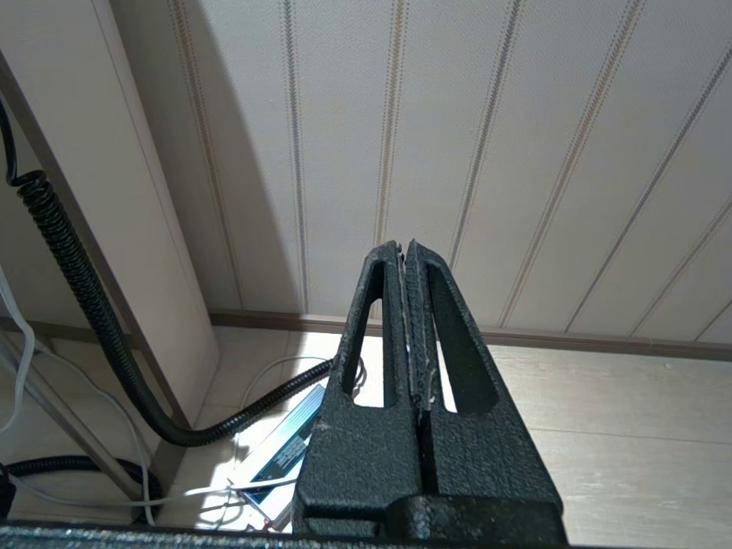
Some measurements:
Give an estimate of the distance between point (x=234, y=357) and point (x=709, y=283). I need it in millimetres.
Approximately 861 mm.
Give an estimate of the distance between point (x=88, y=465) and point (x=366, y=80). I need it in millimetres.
Approximately 771 mm.
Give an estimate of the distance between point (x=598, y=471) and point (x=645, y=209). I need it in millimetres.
Approximately 453 mm.
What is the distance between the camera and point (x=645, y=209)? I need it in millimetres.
About 700 mm from the camera.
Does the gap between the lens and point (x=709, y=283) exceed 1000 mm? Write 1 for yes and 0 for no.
0
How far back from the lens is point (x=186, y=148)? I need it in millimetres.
Close to 683 mm.
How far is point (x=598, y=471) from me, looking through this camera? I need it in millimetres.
844 mm.
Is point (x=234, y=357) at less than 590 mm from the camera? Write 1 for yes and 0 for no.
0
